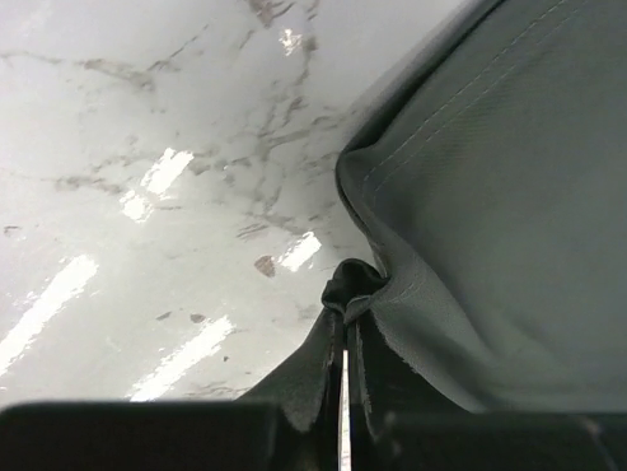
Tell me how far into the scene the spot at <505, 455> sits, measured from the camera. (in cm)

3.1 cm.

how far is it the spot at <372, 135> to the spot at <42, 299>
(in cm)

11.6 cm.

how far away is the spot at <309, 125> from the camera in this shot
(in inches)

5.7 in.

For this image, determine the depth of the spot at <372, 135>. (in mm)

151 mm.

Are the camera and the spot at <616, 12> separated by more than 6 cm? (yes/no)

Yes.

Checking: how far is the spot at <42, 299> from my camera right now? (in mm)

164 mm.

